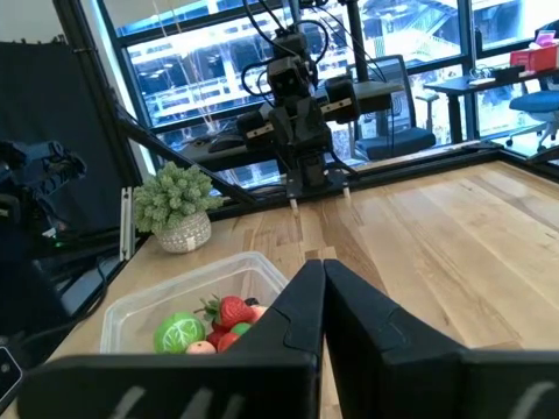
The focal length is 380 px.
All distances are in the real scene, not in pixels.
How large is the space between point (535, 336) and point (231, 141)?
1.113 m

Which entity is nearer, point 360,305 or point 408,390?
point 408,390

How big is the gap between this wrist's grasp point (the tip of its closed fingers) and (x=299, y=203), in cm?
64.4

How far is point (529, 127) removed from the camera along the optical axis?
2.953m

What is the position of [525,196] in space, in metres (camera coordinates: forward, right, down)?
(0.549, 0.366, -0.020)

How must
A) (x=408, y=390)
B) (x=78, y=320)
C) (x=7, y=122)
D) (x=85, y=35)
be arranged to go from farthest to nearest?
1. (x=7, y=122)
2. (x=85, y=35)
3. (x=78, y=320)
4. (x=408, y=390)

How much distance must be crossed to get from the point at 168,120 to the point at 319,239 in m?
2.588

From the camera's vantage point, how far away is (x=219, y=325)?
14.24 inches

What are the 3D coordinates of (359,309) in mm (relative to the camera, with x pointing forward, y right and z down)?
(73, 16, 19)

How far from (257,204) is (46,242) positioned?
1.600ft

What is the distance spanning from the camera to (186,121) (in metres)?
2.866

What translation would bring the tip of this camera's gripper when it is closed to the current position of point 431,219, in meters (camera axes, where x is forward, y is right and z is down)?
(0.438, 0.210, -0.005)

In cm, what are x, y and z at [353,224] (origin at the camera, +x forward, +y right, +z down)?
(59.6, 11.8, 2.3)

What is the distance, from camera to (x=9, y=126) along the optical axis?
213.8 centimetres

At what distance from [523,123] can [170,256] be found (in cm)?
327.8

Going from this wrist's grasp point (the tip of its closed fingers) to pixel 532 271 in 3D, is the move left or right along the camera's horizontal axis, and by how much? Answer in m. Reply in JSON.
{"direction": "right", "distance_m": 0.253}

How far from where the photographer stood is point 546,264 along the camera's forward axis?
15.39 inches

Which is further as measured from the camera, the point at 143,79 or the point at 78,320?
the point at 143,79

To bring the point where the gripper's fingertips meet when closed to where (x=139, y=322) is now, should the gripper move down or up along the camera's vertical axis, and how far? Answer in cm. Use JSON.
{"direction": "down", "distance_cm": 10.7}

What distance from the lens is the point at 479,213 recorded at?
53.2 centimetres

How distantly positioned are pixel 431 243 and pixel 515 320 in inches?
6.41

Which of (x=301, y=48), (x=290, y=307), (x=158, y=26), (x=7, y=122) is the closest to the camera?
(x=290, y=307)

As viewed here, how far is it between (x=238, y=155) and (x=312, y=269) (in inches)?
47.13

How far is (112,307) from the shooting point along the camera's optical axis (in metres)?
0.392

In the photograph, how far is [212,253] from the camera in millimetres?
629

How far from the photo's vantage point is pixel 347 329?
0.245 ft

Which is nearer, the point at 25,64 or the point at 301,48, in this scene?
the point at 301,48
